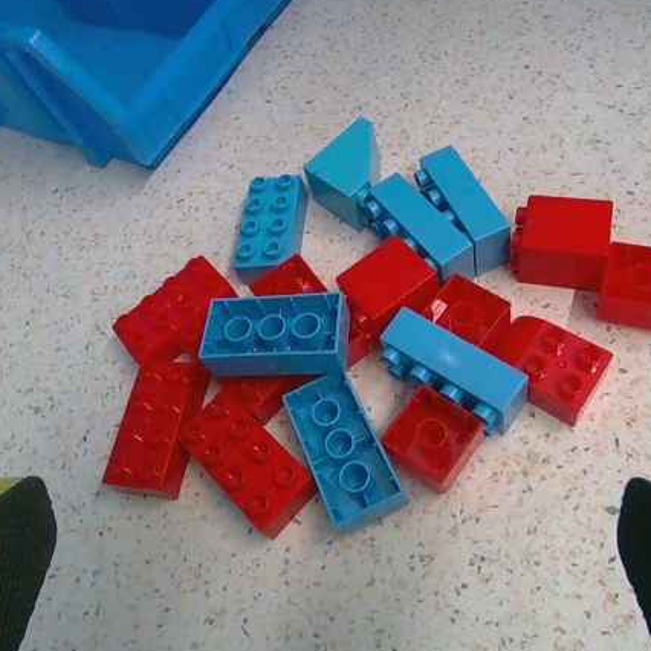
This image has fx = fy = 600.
**Question:** If the gripper needs to reach the small square red plastic brick at (641, 295), does it go left or right from the camera's viewpoint?
**Answer:** Right

**Question:** To have a horizontal scan of the image reach the blue brick at (359, 485) only after the red lego at (254, 469), should it begin at the left or right edge?
**Answer:** Left

